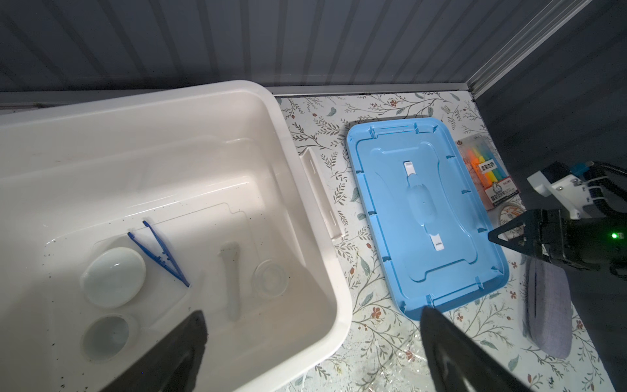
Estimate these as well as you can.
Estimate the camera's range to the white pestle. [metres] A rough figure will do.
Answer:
0.31
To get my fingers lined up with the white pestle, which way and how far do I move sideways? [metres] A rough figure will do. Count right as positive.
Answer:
-0.11
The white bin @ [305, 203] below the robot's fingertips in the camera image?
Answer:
No.
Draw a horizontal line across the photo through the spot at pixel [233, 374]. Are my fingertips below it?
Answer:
No.
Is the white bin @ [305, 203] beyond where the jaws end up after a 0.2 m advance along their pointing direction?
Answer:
No.
